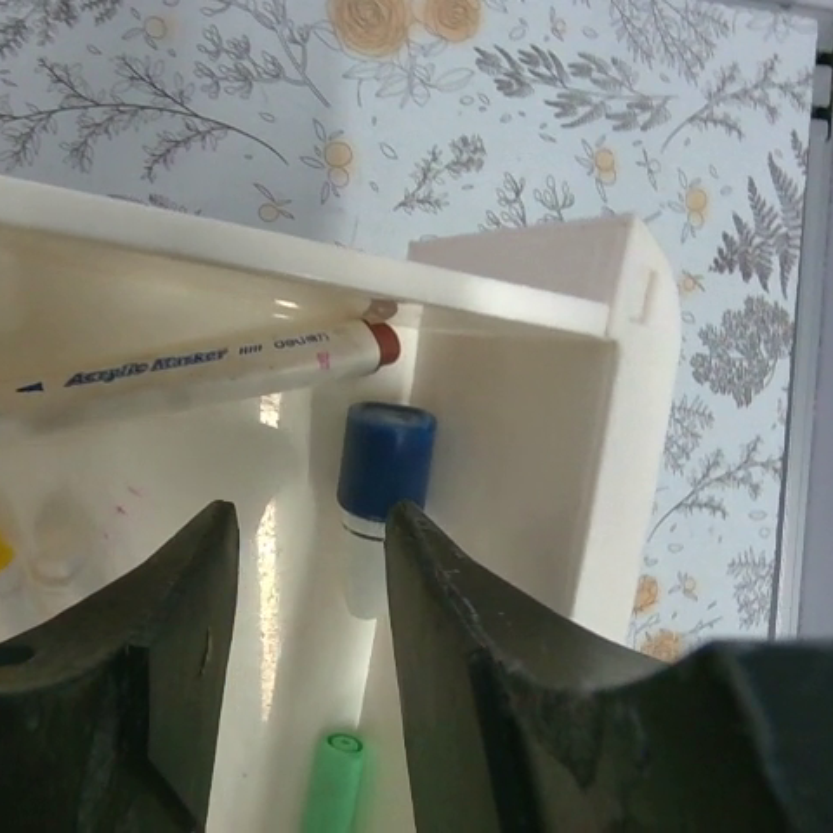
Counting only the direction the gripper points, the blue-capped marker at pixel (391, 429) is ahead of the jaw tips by 2 centimeters.
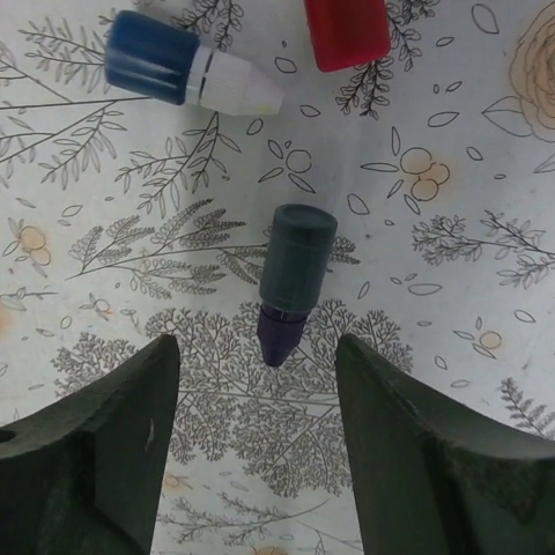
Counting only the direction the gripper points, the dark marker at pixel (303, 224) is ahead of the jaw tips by 3 centimeters.
